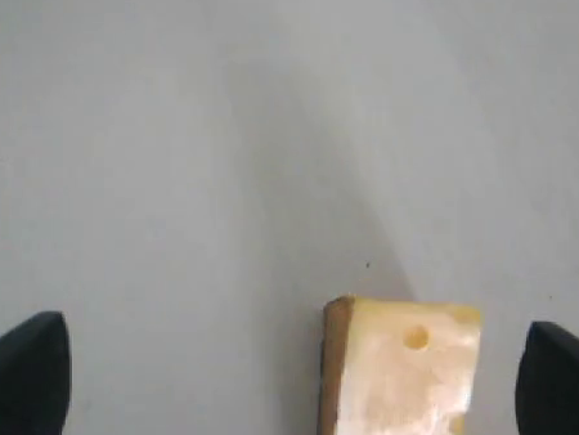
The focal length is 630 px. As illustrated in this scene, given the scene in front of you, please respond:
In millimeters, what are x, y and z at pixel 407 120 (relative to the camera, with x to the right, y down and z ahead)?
(44, -37, 236)

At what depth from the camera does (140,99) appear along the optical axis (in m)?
0.232

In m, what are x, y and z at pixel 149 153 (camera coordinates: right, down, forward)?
(-0.048, -0.022, 0.220)

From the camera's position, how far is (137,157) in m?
0.219

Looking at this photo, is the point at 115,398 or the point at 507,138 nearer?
the point at 115,398

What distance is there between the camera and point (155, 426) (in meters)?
0.174

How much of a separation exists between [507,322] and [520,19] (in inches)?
5.64

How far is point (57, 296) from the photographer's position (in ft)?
0.631

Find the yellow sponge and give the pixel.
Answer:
[400,412]

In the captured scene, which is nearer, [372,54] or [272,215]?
[272,215]

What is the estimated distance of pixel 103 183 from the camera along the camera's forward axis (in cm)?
21.4

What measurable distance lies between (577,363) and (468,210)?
12.0cm

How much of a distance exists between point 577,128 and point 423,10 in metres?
0.081

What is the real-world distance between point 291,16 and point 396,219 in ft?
0.336

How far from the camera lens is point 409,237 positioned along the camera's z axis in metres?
0.210

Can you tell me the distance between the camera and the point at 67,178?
215mm

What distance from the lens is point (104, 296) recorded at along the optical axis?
193 millimetres
